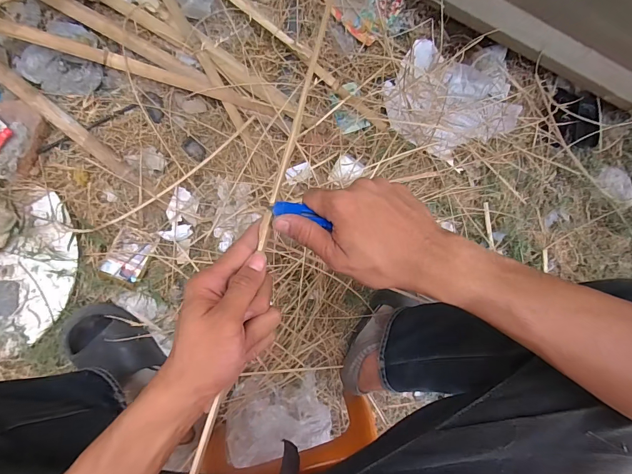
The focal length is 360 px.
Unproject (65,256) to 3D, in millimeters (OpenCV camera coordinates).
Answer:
(-438, 33, 640)

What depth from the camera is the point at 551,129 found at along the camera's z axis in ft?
2.447

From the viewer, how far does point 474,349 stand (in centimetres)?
47.0

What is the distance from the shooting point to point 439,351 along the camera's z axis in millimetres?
515

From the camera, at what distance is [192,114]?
0.689 m

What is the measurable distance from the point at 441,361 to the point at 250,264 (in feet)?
1.129

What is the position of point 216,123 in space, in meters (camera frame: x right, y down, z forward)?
(-0.191, -0.220, 0.696)

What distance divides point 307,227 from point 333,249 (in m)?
0.029

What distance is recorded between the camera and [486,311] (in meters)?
0.266

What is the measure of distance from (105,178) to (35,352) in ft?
1.072

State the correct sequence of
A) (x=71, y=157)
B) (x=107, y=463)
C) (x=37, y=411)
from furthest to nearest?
(x=71, y=157) → (x=37, y=411) → (x=107, y=463)

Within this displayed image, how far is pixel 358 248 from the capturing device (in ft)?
0.936

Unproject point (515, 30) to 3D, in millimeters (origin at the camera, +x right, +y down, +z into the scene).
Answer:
(395, -407, 689)

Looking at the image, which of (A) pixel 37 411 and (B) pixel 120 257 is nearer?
(A) pixel 37 411

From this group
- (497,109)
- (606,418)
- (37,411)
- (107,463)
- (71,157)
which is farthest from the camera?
(497,109)

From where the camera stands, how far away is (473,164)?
29.28 inches

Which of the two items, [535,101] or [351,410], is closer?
[351,410]

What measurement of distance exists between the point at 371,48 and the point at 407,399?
729 millimetres

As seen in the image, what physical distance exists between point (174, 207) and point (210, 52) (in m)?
0.296

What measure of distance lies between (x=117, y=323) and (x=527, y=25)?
0.933 metres

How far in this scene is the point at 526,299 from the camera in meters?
0.261

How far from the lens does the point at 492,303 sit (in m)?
0.263

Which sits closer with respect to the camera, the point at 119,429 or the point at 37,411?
the point at 119,429
